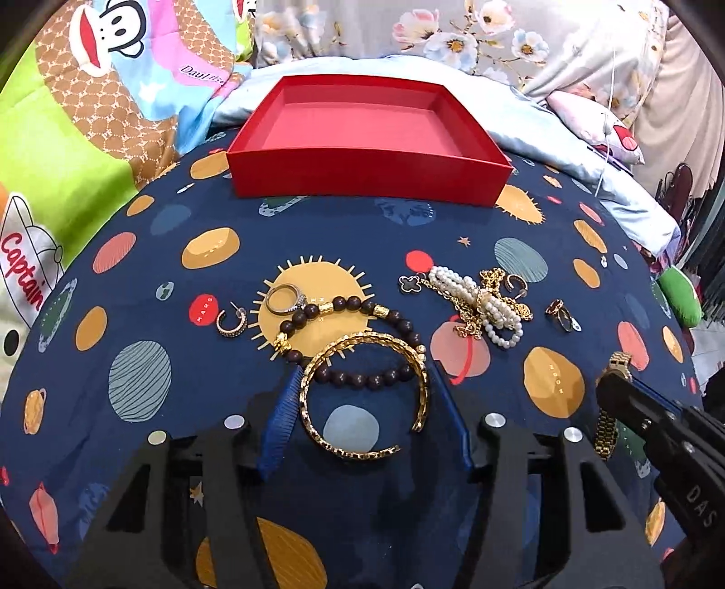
<question>What's the distance to the surface at column 417, row 66 from the camera position?
(A) 143.5 cm (B) 78.5 cm</question>
<answer>(B)</answer>
<question>distance the surface at column 192, row 202 and the surface at column 399, row 71
(A) 161.5 cm (B) 493.5 cm (C) 92.3 cm (D) 282.3 cm</question>
<answer>(C)</answer>
<question>Where along the depth axis is the surface at column 578, row 322, counting from the camera?
(A) 26.8 cm (B) 76.6 cm (C) 15.8 cm (D) 45.3 cm</question>
<answer>(C)</answer>
